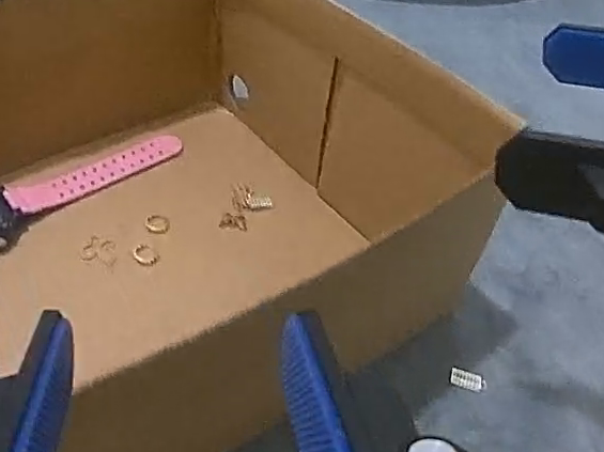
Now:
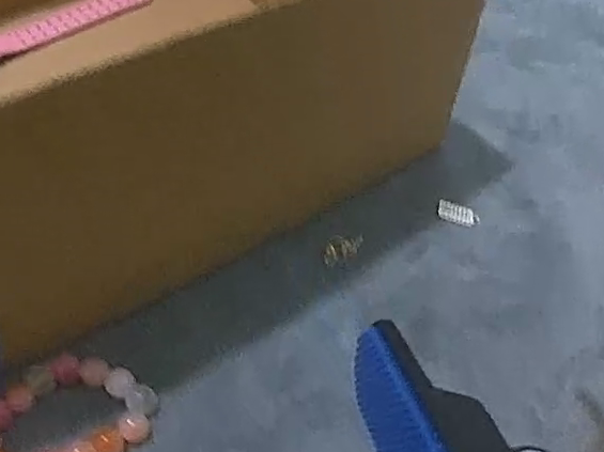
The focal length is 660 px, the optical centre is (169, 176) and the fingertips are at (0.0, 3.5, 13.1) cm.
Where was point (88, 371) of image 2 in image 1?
out of view
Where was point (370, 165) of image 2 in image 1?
[391, 333]
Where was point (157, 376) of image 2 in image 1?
out of view
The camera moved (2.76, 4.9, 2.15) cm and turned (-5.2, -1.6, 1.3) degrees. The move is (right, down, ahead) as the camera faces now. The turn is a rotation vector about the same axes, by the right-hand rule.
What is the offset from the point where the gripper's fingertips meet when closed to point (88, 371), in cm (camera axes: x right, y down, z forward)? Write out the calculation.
Same point in image 1: out of view, so can't triangulate
Depth ≈ 20.5 cm
Right of the camera ≈ -2.6 cm
Down from the camera ≈ 6.3 cm
Offset = (right, down, depth) − fingertips = (-2.6, 6.3, 20.5) − (0.0, 3.5, 13.1) = (-2.6, 2.8, 7.4) cm
Between the fingers? no
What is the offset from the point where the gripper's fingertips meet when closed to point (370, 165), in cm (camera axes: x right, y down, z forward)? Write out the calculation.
Same point in image 1: (391, 333)
Lens distortion: too large to triangulate
Depth ≈ 24.6 cm
Right of the camera ≈ 7.7 cm
Down from the camera ≈ -0.5 cm
Offset = (right, down, depth) − fingertips = (7.7, -0.5, 24.6) − (0.0, 3.5, 13.1) = (7.7, -4.0, 11.5) cm
Between the fingers? no
